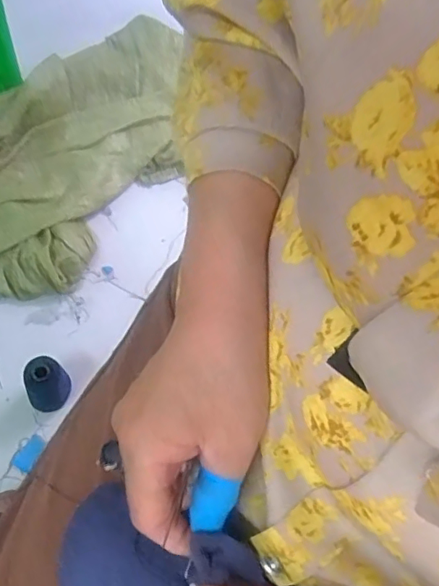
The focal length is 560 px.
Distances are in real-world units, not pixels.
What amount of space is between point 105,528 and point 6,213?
72.8 centimetres

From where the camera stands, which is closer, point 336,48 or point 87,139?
point 336,48

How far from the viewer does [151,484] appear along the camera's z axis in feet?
0.81

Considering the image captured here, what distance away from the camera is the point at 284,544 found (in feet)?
0.87

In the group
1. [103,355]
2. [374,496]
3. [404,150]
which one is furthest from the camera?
[103,355]

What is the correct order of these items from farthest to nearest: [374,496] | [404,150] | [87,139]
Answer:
[87,139], [374,496], [404,150]

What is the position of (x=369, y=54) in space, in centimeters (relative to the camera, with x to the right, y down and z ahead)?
(4.5, -7.1, 18.8)

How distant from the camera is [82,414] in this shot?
1.208 ft

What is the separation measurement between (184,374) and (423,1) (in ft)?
0.52

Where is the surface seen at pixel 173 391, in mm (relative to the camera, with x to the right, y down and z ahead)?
(-21, 45, 249)

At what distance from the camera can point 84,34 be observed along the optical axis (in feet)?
4.02

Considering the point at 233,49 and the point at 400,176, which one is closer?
the point at 400,176

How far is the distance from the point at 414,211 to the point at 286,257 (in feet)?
0.30

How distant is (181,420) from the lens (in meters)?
0.24

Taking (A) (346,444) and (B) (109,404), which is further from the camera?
(B) (109,404)

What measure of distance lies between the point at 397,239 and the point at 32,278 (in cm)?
74.9

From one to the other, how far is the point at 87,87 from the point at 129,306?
0.43m

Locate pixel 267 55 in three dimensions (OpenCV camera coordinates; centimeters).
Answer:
(2.3, -12.2, 31.5)

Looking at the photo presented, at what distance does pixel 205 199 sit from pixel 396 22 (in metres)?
0.13

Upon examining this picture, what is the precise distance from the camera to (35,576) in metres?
0.30

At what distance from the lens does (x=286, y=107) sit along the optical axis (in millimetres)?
306

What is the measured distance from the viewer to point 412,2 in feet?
0.60

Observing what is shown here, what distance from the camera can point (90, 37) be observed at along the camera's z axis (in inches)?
49.19
